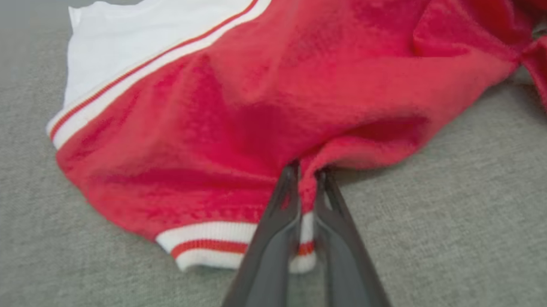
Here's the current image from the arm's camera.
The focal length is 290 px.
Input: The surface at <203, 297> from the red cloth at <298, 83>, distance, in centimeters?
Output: 7.5 cm
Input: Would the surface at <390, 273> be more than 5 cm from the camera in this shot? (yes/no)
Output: Yes
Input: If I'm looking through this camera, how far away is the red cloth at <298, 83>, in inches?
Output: 3.9 in
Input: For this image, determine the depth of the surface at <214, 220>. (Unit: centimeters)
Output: 10.3 cm
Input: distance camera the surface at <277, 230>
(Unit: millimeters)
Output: 75 mm
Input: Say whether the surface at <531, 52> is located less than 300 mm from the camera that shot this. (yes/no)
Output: Yes
